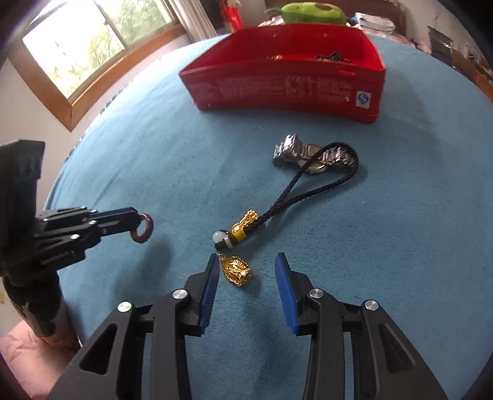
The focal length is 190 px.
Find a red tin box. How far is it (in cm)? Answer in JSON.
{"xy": [264, 67], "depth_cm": 15.1}
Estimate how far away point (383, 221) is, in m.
0.12
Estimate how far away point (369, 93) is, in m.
0.13
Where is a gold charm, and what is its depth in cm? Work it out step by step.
Location: (237, 271)
Edges: (232, 256), (241, 285)
Span in pixels = sqrt((241 - 232)^2 + (285 - 256)^2) = 30 px
Real span: about 2.3 cm
Depth = focal length * real span / span in pixels = 190 * 2.3 / 30 = 14.6 cm
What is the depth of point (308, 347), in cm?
10.2
